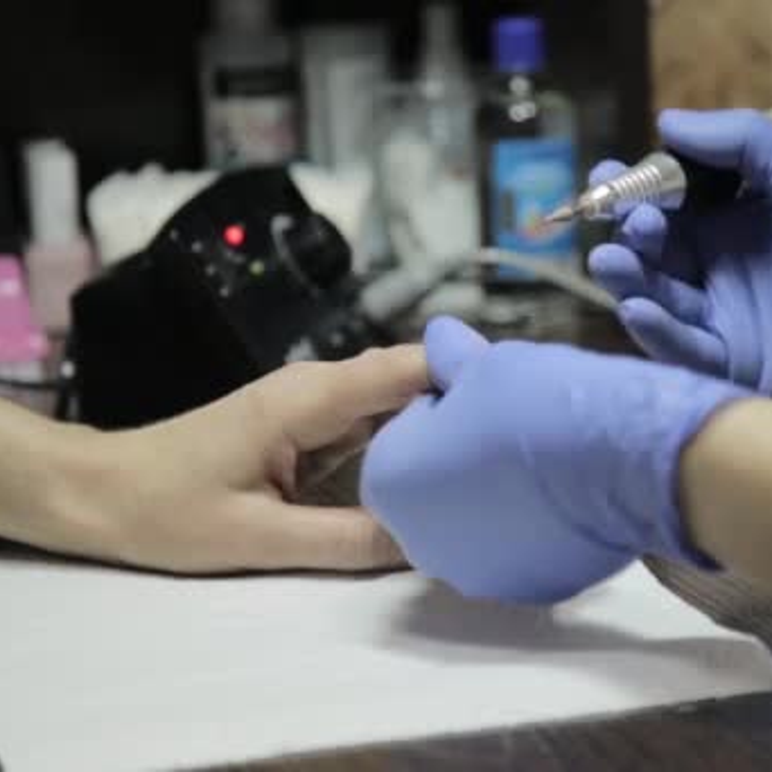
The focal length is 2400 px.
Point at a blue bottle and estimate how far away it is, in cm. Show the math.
Position in the image: (524, 152)
Endpoints: (520, 16), (529, 281)
Size in the image = sqrt((529 - 520)^2 + (281 - 16)^2) = 265 px
Real size ≈ 12.9 cm
Distance = focal length * real size / size in the image = 2400 * 12.9 / 265 = 116.8 cm
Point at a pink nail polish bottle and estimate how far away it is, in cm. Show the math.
Position in the image: (55, 233)
Endpoints: (50, 141), (59, 332)
Size in the image = sqrt((59 - 50)^2 + (332 - 141)^2) = 191 px
Real size ≈ 9.1 cm
Distance = focal length * real size / size in the image = 2400 * 9.1 / 191 = 114.3 cm
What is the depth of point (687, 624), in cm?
77.0
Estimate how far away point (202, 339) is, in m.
0.968
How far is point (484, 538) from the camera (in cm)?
74.5
